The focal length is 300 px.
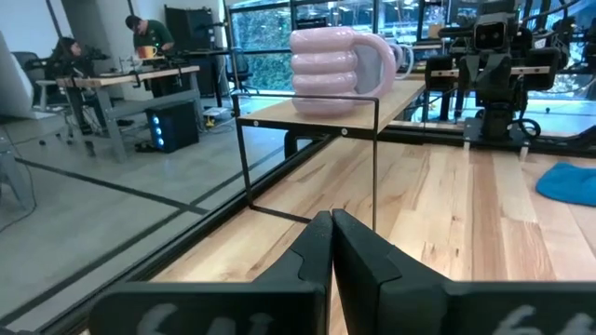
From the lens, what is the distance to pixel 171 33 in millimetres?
3529

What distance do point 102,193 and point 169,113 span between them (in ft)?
3.52

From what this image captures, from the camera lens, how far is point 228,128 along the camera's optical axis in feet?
13.48

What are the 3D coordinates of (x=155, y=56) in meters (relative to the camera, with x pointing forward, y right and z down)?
(3.313, -1.614, -1.268)

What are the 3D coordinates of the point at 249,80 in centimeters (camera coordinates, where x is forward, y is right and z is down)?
(481.6, -83.0, -144.4)

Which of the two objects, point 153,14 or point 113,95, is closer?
point 113,95

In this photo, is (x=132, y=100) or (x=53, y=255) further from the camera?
(x=132, y=100)

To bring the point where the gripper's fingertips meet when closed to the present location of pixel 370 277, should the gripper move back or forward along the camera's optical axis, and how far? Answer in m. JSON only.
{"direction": "back", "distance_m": 0.046}

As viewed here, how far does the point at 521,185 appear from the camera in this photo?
0.50 meters

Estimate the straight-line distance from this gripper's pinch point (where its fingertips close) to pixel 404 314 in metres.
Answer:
0.06

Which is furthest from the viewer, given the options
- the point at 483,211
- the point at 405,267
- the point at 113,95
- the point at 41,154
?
the point at 41,154

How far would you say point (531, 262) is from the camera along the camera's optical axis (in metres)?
0.34

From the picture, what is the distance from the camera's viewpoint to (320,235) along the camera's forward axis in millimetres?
82

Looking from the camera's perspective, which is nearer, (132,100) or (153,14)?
(132,100)

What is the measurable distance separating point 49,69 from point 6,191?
1342mm

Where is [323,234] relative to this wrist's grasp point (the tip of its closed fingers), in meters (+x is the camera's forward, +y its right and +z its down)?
(-0.026, -0.004, -0.002)

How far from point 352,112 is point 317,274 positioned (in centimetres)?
35.3

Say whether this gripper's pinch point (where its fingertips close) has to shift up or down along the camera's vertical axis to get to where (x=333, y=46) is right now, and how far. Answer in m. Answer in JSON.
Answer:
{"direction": "up", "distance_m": 0.171}

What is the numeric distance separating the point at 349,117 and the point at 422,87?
0.968ft

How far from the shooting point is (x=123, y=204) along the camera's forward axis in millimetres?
2339

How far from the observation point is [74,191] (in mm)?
2595

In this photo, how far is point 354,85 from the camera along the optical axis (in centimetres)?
38.7

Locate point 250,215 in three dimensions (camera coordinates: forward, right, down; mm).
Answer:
(464, -78, 68)

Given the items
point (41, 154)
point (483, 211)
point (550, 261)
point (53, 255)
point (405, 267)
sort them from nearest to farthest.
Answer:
point (405, 267)
point (550, 261)
point (483, 211)
point (53, 255)
point (41, 154)

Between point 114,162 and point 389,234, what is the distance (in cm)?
347.3

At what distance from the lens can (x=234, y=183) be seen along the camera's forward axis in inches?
101.00

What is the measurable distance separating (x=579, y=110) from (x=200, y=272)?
4.77 meters
